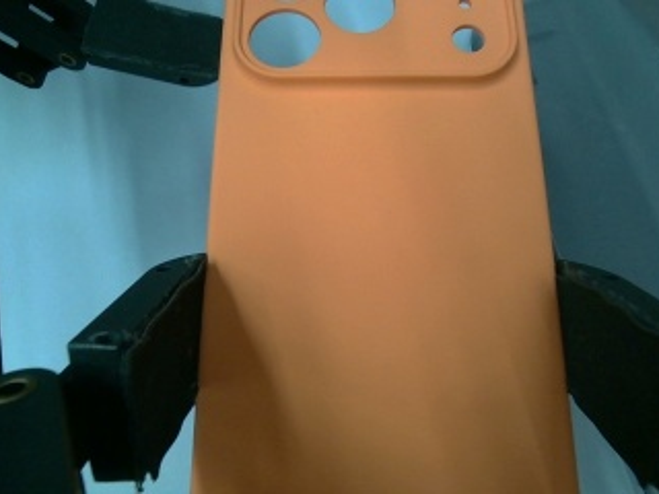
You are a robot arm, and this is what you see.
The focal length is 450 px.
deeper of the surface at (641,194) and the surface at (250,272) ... The surface at (641,194)
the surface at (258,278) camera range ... 8.3 cm
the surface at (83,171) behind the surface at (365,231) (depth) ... 10.9 cm
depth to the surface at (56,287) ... 18.2 cm
